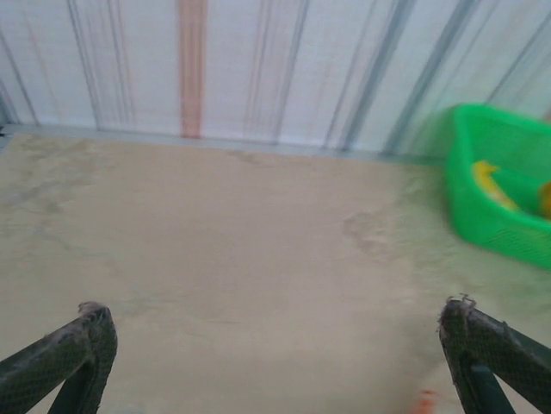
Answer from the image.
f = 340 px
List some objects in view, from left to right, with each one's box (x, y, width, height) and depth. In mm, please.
striped curtain: [0, 0, 551, 157]; 498 mm
green plastic basket: [446, 104, 105, 164]; 560 mm
yellow object: [473, 160, 46, 50]; 536 mm
yellow object: [540, 182, 11, 37]; 489 mm

